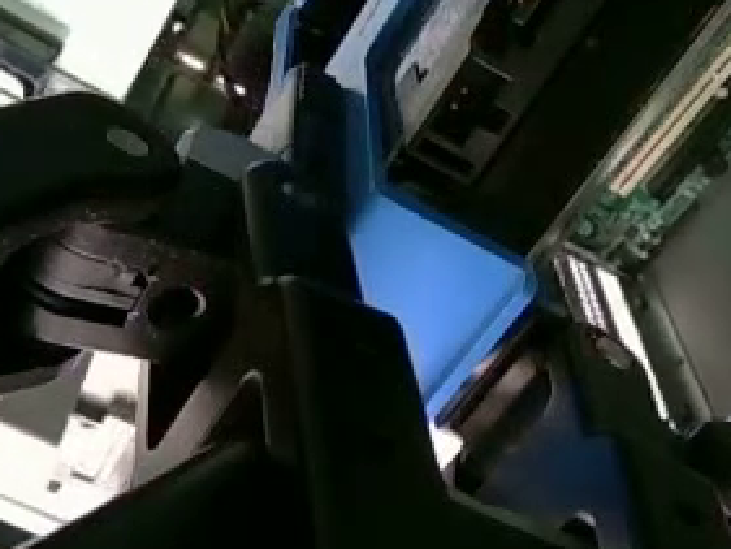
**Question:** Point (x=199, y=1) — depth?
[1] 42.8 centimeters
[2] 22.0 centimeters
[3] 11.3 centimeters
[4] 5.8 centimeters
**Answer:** 1

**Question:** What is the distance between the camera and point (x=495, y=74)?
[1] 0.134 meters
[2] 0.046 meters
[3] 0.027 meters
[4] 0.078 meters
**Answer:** 1

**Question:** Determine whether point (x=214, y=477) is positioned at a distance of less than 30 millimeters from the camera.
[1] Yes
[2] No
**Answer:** 2

